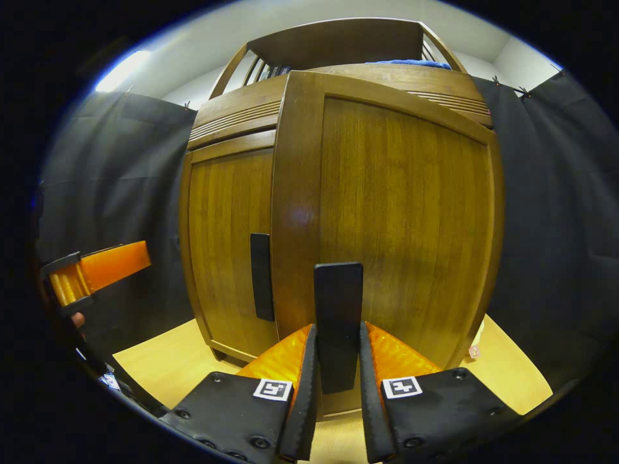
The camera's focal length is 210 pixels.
viewer distance to the surface at [195, 328] (centimeters) ... 59.1
the surface at [352, 276] compared to the surface at [465, 338], nearer ... surface at [352, 276]
distance from camera to the surface at [245, 232] (centimeters) ... 32.3
Euclidean the surface at [195, 328]–the surface at [352, 276] (centimeters) ... 74.8
the surface at [251, 348] distance from lens (centimeters) ... 35.6
distance from camera to the surface at [209, 137] (centimeters) ... 33.9
depth at the surface at [412, 160] (centimeters) ... 16.2
